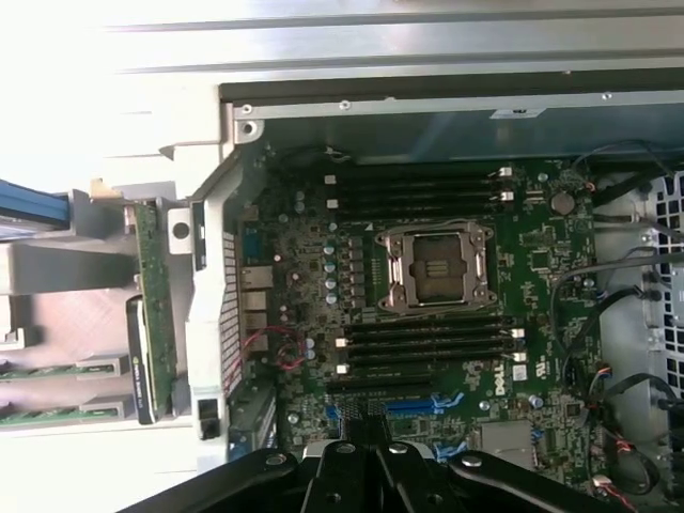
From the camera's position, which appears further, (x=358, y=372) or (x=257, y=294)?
(x=358, y=372)

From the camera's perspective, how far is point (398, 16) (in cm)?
38.7

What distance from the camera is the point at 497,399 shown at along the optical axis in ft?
1.184

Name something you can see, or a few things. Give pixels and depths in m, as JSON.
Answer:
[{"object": "motherboard", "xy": [534, 246], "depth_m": 0.364}, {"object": "empty processor socket", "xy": [438, 268], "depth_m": 0.358}]

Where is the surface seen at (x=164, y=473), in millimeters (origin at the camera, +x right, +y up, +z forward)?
(-156, -187, 367)

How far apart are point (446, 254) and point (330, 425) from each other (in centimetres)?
17.5

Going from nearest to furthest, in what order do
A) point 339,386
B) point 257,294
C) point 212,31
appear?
point 257,294 → point 339,386 → point 212,31

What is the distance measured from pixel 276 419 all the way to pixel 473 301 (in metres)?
0.195

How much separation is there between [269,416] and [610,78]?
30.6 centimetres

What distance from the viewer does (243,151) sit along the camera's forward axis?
0.738 ft

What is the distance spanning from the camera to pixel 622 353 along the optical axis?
0.372 metres

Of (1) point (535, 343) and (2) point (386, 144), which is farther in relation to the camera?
(1) point (535, 343)

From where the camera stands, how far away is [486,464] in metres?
0.099

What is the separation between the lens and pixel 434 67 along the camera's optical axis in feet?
1.262

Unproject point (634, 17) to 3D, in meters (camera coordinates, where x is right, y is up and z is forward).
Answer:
(0.274, 0.228, 0.389)

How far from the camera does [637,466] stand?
1.179 feet

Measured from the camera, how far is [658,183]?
14.52 inches

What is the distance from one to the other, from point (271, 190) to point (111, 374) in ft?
0.665
